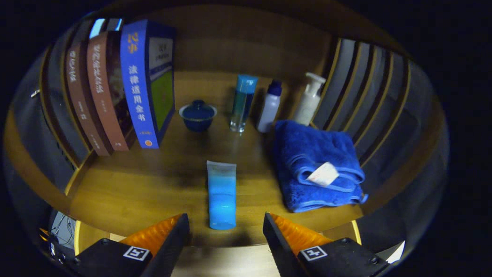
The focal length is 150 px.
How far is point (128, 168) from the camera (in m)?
0.225
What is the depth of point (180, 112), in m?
0.291
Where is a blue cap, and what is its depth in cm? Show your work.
Pixel: (221, 209)
Endpoints: (209, 211), (235, 211)
Span in the image = 235 - 209 = 26 px
Physical span ≈ 3.1 cm
Depth = focal length × physical span / span in the image = 150 × 3.1 / 26 = 17.9 cm
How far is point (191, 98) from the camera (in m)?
0.356
